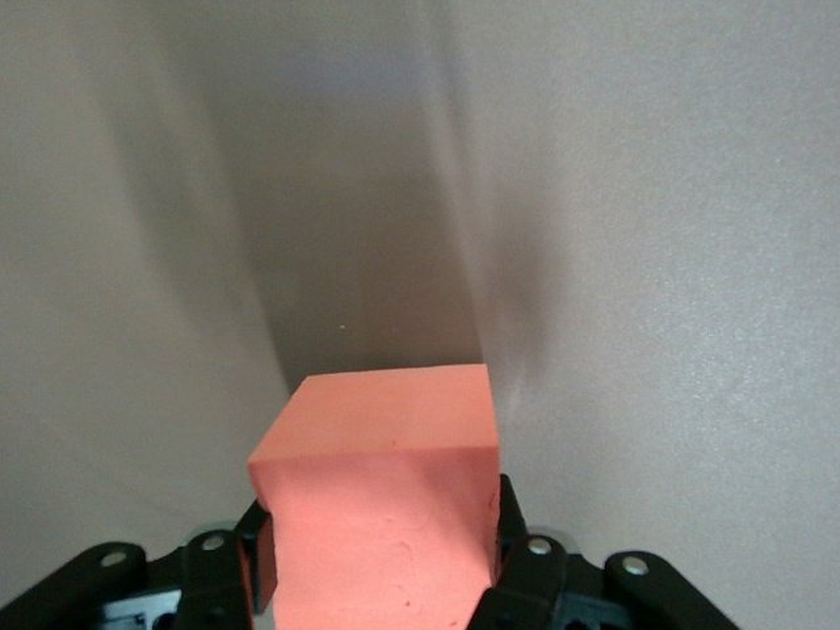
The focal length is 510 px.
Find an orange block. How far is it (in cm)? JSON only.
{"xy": [374, 469], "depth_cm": 12.1}
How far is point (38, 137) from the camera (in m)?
0.183
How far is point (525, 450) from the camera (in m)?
0.185
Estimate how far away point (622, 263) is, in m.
0.153
